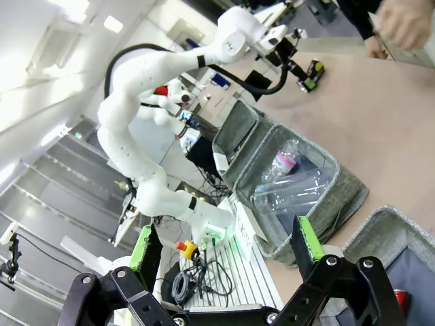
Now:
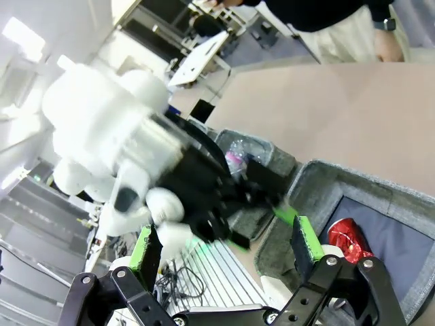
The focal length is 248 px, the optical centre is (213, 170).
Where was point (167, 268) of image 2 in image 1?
[197, 255]
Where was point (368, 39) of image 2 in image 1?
out of view
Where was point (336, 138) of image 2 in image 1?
[408, 162]
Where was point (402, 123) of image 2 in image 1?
out of view
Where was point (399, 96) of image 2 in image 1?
out of view
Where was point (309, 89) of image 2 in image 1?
[381, 89]
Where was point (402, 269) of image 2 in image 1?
out of view
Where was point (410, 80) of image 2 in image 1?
out of view
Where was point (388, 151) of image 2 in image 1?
out of view
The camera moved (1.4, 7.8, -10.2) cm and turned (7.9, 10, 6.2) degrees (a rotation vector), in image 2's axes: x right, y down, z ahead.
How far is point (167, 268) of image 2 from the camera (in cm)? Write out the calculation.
In image 1: (197, 255)
Lens distortion: too large to triangulate
Depth by eye ≈ 104.7 cm
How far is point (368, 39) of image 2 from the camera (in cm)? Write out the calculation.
In image 1: out of view, so can't triangulate
Depth by eye ≈ 50.9 cm
